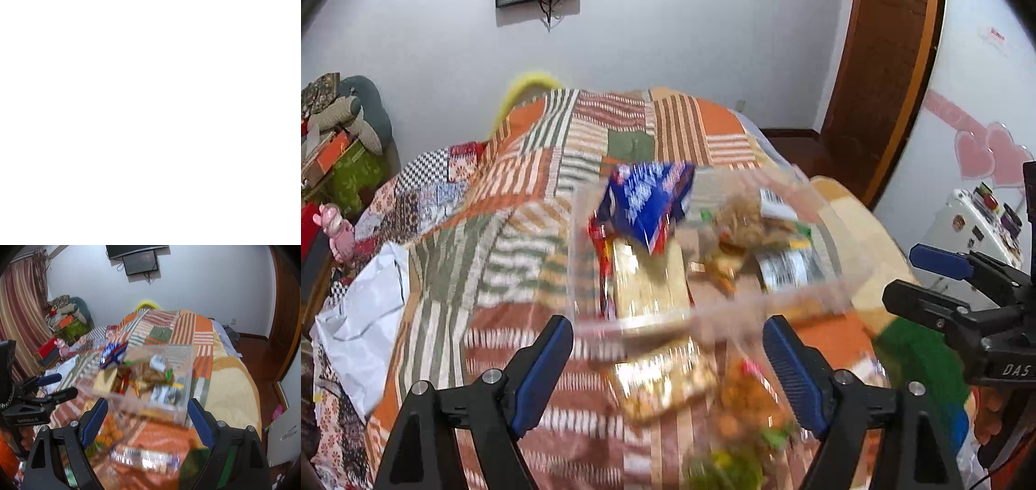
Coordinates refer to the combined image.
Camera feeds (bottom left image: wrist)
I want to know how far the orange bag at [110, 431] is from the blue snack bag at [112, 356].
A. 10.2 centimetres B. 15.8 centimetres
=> B.
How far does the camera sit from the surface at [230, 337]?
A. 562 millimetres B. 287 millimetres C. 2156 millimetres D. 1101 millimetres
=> D.
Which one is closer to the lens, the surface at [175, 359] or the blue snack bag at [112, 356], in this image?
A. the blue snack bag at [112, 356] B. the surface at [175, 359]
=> A.
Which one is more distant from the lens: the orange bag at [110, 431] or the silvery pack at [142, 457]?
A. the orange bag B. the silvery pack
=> A.
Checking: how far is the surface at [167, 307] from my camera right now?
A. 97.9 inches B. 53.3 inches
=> B.
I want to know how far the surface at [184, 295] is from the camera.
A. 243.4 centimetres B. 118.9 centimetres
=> B.
